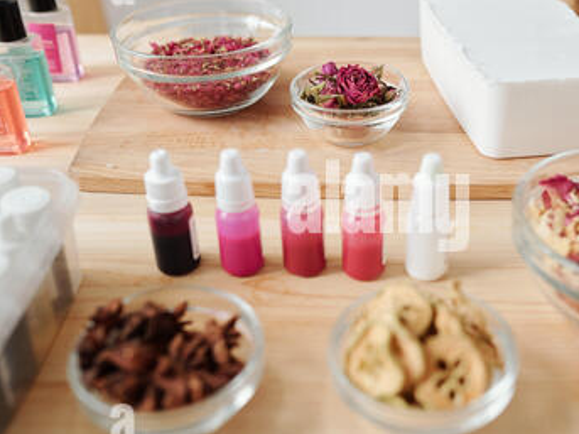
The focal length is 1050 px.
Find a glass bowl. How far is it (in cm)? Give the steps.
Position in the image: (205, 407)
Endpoints: (105, 429), (255, 316)
Size in pixels = √((255 − 105)² + (429 − 316)²) = 188 px
Physical size ≈ 8.1 cm
Distance from the camera = focal length × physical size / size in pixels = 1050 × 8.1 / 188 = 45.2 cm
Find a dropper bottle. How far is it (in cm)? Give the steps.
Position in the image: (362, 222)
Endpoints: (362, 152), (363, 279)
Size in pixels = √((363 − 362)² + (279 − 152)²) = 127 px
Physical size ≈ 6.3 cm
Distance from the camera = focal length × physical size / size in pixels = 1050 × 6.3 / 127 = 52.1 cm
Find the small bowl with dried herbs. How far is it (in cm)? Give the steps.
Position in the image: (167, 363)
Endpoints: (70, 384), (264, 341)
Size in pixels = √((264 − 70)² + (384 − 341)²) = 199 px
Physical size ≈ 8.7 cm
Distance from the camera = focal length × physical size / size in pixels = 1050 × 8.7 / 199 = 45.9 cm
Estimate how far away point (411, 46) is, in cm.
79.3
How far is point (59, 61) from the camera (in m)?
0.73
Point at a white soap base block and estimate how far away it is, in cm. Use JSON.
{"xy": [529, 73], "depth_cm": 61.5}
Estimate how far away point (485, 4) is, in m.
0.72
